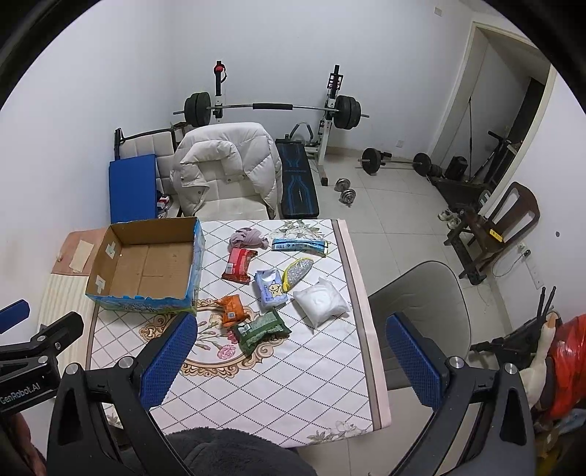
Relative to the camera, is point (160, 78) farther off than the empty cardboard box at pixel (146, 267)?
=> Yes.
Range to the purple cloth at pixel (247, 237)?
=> About 65.3 cm.
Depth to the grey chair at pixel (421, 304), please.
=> About 61.4 cm.
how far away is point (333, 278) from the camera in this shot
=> About 64.1 cm.
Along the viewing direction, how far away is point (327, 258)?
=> About 68.0 cm.
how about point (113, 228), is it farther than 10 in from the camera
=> Yes.
